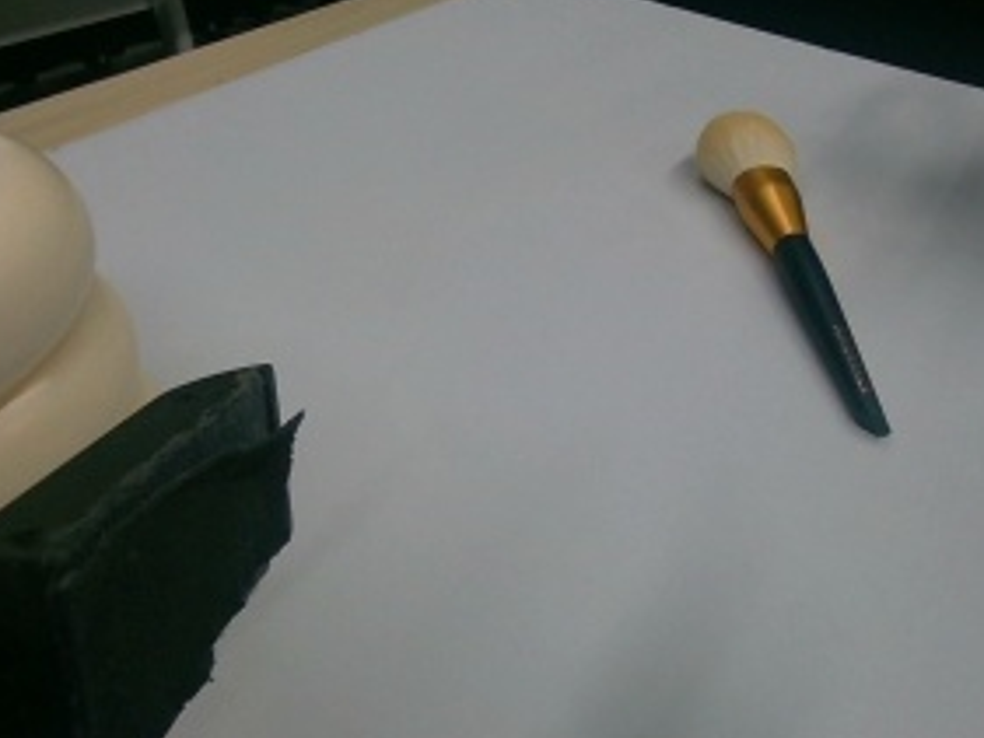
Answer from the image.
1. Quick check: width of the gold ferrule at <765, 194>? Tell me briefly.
That'd be about 2.6 cm.
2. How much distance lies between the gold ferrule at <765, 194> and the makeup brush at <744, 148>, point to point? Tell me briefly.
It comes to 2.9 cm.
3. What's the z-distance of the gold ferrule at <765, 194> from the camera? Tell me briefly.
Roughly 32.9 cm.
